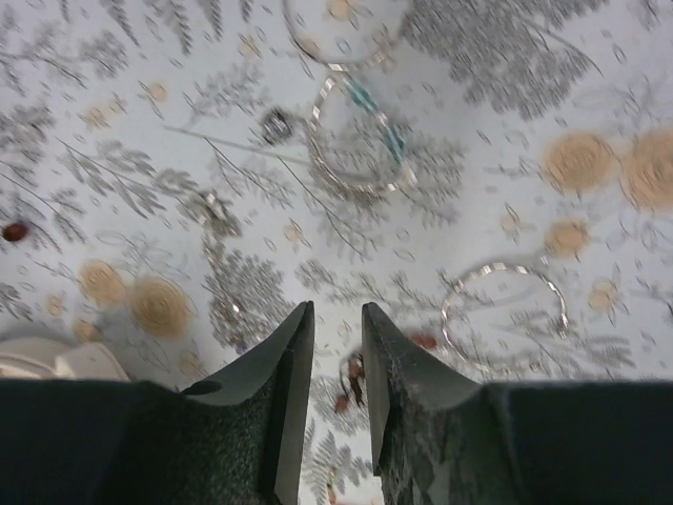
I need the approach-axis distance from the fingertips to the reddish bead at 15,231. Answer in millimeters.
About 91 mm.
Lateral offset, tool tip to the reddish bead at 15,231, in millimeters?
Left: 200 mm.
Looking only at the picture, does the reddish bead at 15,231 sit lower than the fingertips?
No.
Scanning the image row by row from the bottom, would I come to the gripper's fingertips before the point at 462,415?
No.
